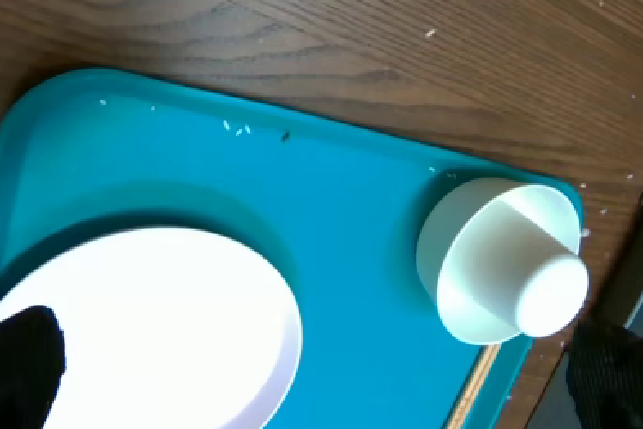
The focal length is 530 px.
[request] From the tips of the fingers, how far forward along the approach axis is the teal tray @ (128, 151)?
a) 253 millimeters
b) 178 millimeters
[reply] b) 178 millimeters
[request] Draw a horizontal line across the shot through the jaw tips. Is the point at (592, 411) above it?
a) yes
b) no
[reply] b) no
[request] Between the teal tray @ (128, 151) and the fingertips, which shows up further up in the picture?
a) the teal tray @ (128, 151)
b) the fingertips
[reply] a) the teal tray @ (128, 151)
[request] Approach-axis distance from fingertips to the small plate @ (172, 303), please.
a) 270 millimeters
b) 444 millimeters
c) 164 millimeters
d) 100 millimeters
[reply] c) 164 millimeters
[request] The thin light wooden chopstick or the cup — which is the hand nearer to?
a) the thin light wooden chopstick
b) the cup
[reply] b) the cup
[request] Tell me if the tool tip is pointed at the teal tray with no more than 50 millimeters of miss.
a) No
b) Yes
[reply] a) No
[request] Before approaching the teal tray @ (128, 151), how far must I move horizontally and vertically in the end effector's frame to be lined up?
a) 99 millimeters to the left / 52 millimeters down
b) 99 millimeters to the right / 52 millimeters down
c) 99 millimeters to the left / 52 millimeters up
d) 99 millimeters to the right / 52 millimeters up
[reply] a) 99 millimeters to the left / 52 millimeters down
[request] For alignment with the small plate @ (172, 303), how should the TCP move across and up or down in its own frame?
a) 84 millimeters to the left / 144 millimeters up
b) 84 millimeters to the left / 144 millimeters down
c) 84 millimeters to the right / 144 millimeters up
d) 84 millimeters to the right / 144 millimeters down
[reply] b) 84 millimeters to the left / 144 millimeters down
